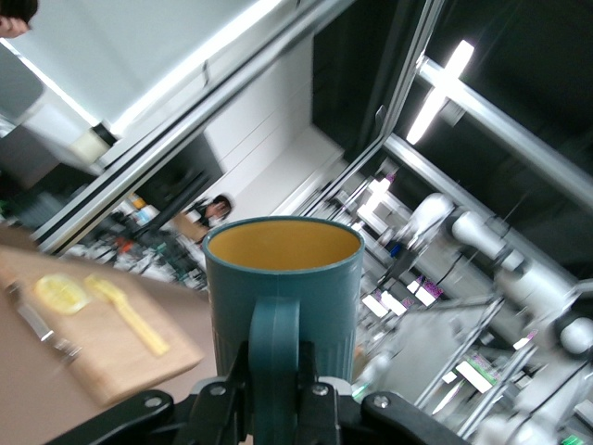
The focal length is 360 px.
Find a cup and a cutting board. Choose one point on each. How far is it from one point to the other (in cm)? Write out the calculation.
Cup: pixel (283, 273), depth ≈ 13.5 cm
Cutting board: pixel (114, 365), depth ≈ 42.4 cm
Gap across the image ≈ 26.0 cm
Depth gap = 42.4 − 13.5 = 28.9 cm
Straight-line distance = √(gap across the image² + depth gap²) = √(26.0² + 28.9²) = 38.9 cm
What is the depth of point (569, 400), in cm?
89.1
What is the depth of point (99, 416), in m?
0.10
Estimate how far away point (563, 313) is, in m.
0.96
